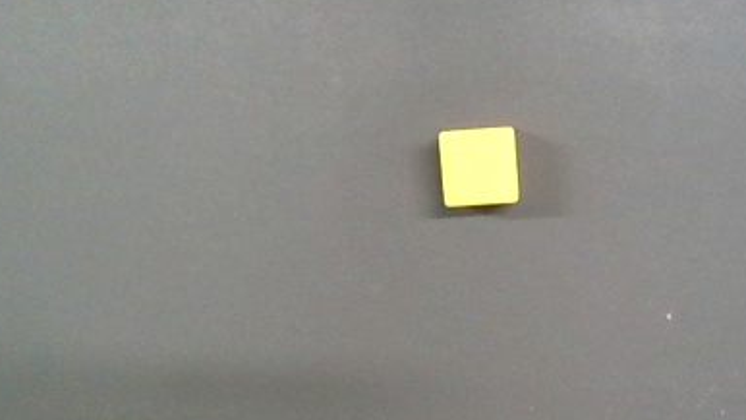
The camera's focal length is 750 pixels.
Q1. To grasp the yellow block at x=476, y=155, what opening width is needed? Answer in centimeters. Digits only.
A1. 5.0

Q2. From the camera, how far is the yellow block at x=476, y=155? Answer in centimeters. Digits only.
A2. 49.3

